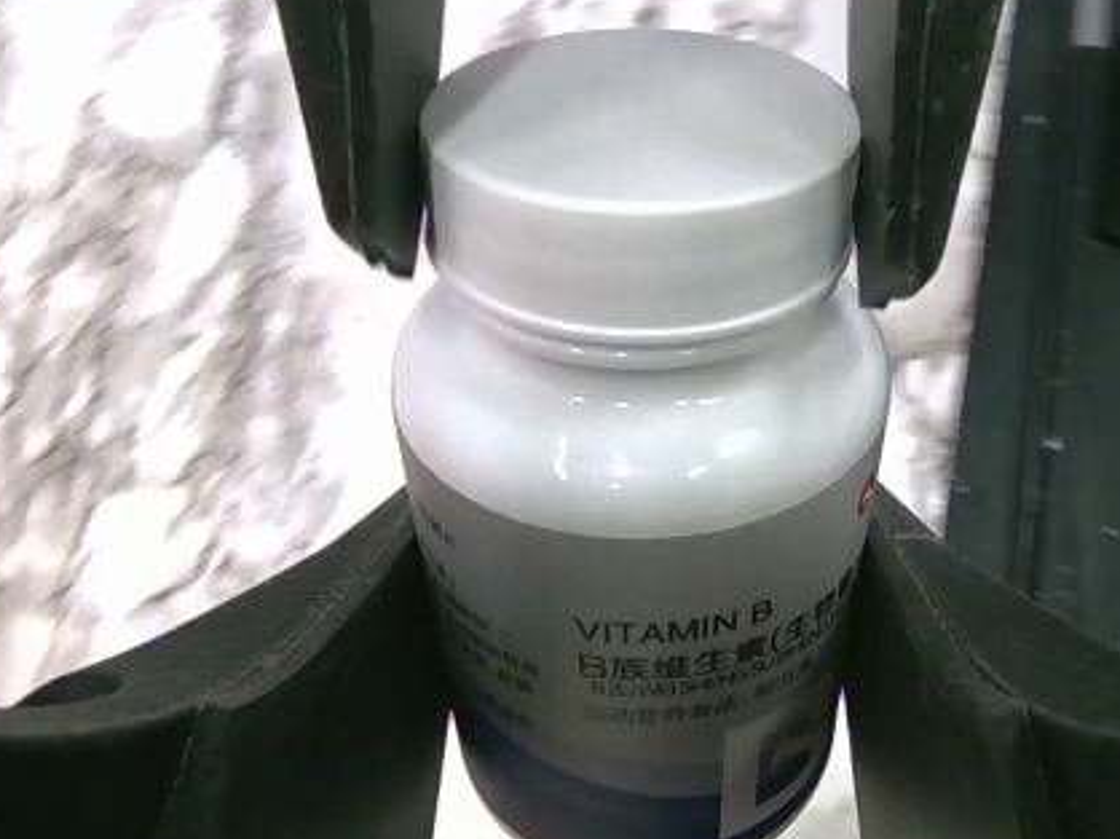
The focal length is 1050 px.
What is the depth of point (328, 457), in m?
0.356
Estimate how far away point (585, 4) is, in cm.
46.1
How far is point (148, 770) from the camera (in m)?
0.061
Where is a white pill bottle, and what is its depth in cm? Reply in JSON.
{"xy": [639, 513], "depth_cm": 8.5}
